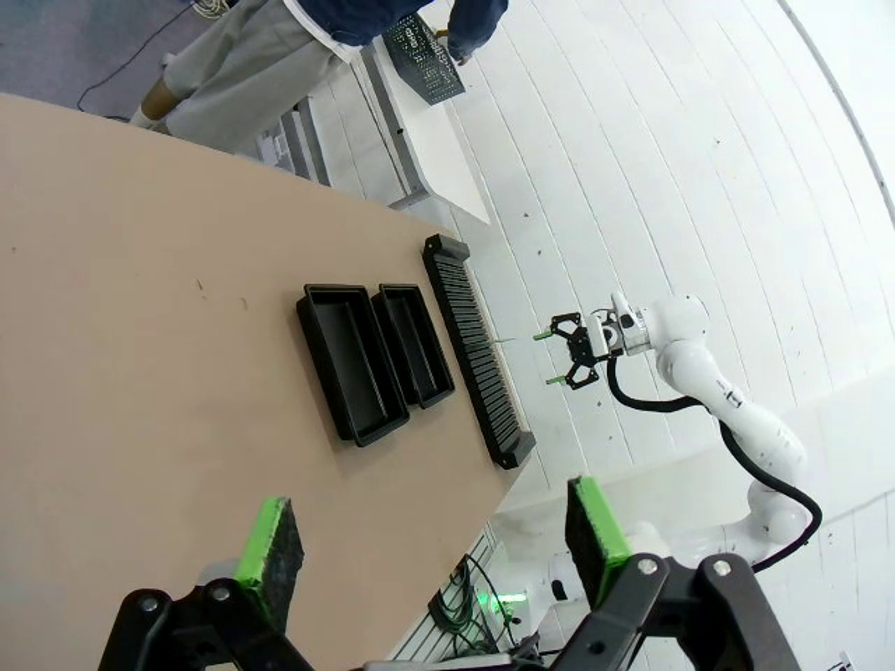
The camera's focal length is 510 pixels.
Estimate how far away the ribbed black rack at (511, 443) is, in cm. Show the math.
Real size ≈ 47.6 cm
Opposite edges: (438, 236), (518, 464)
Apparent size = sqrt((518 - 438)^2 + (464 - 236)^2) = 242 px
Depth = focal length * real size / apparent size = 510 * 47.6 / 242 = 100.3 cm
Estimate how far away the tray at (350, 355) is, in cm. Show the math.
Real size ≈ 19.0 cm
Opposite edges: (325, 285), (378, 438)
Apparent size = sqrt((378 - 325)^2 + (438 - 285)^2) = 162 px
Depth = focal length * real size / apparent size = 510 * 19.0 / 162 = 59.8 cm
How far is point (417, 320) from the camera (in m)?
0.821
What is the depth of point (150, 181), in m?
0.402
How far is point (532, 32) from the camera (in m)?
2.059
